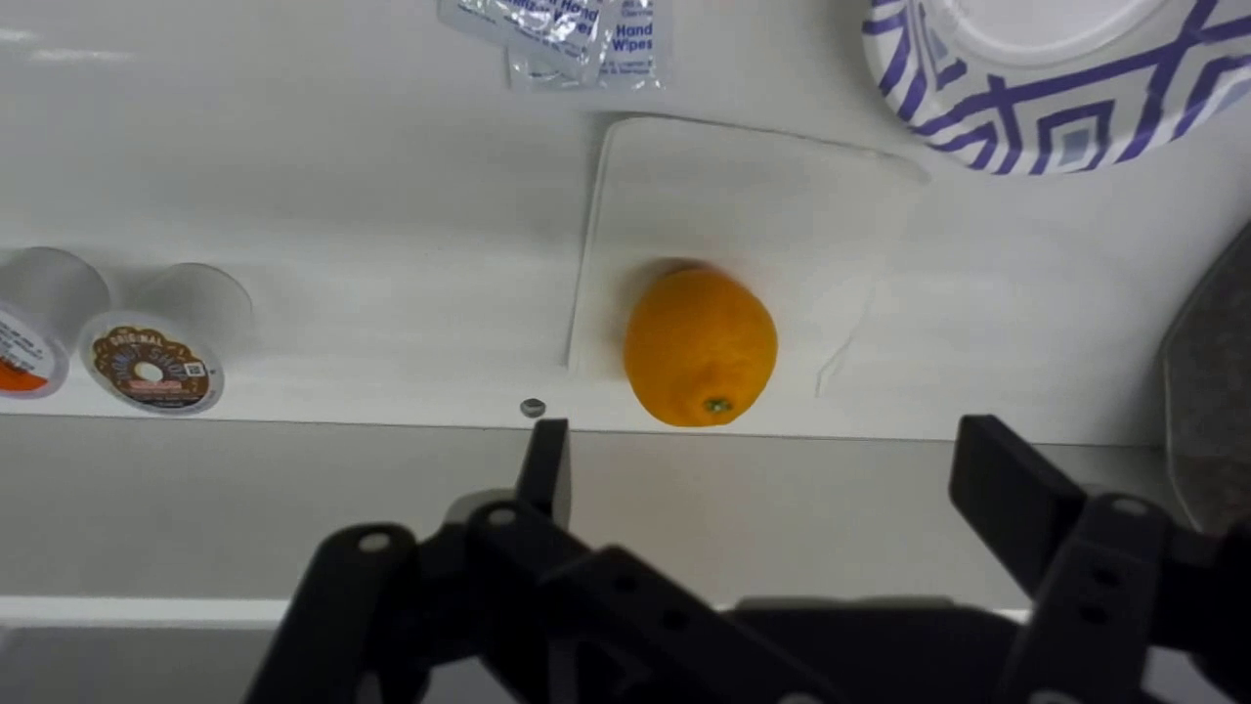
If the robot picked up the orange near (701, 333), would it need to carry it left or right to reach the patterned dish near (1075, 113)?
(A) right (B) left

A

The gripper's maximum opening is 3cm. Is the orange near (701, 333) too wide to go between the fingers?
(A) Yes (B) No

A

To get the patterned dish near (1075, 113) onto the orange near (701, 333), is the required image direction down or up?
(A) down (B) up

A

